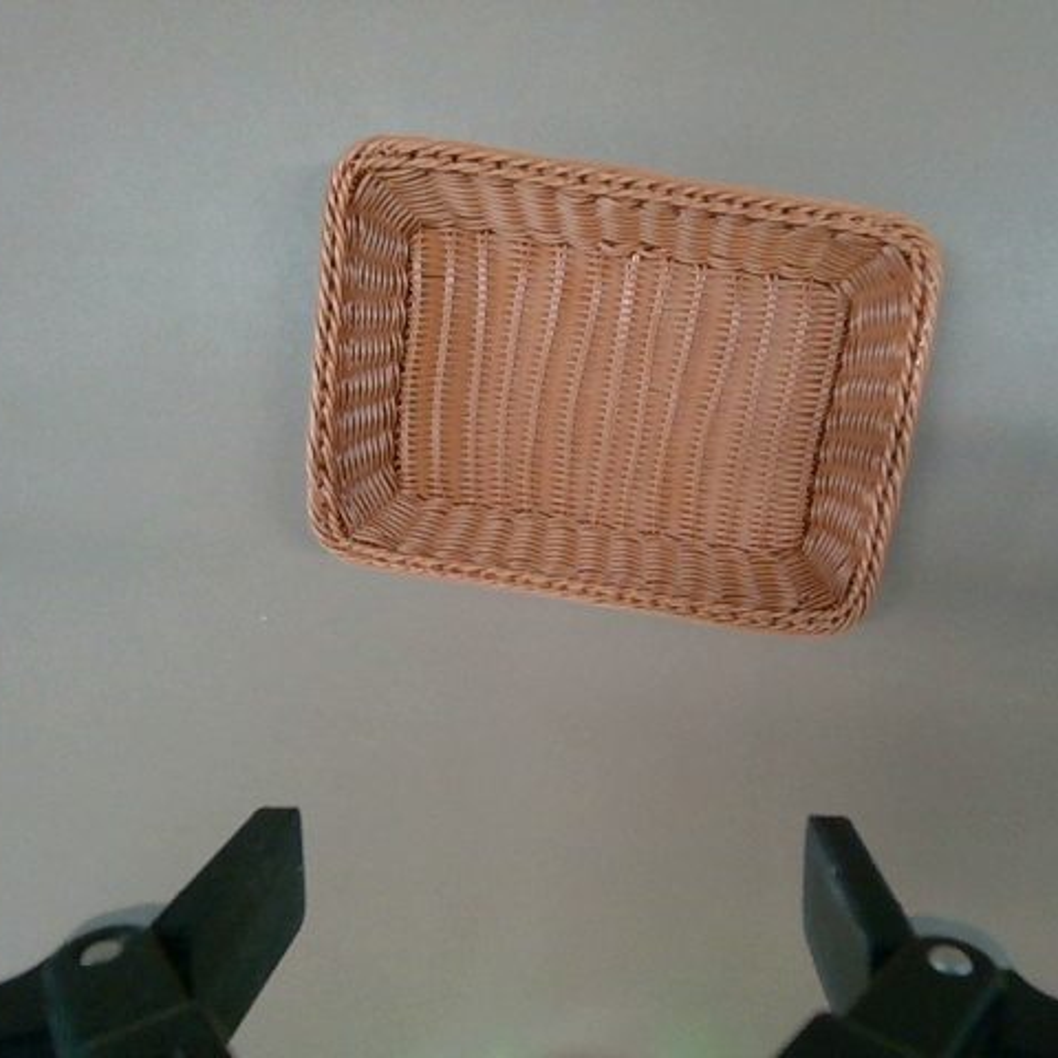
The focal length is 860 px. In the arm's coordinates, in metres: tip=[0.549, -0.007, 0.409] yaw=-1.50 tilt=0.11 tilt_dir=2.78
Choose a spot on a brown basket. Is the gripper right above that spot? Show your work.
Brown basket: pixel (618, 386)
Spot straight below the gripper: (621, 516)
Gap right in the picture ≈ 0.000 m
Gap up in the picture ≈ 0.084 m
Picture right, in the arm's axes = (cos(yaw), sin(yaw)) = (cos(-1.50), sin(-1.50)) = (0.071, -0.997)
Picture up, in the arm's axes = (-sin(yaw), cos(yaw)) = (0.997, 0.071)
Move = gap right · picture right + gap up · picture up = 0.000 · (0.071, -0.997) + 0.084 · (0.997, 0.071) = (0.084, 0.006) m
New position = tip + move = (0.549, -0.007) + (0.084, 0.006) = (0.633, -0.001) m
Distance to move = √(0.084² + 0.006²) = 0.084 m
Lined up (within 0.02 m)? 0.084 ≥ 0.02, so no
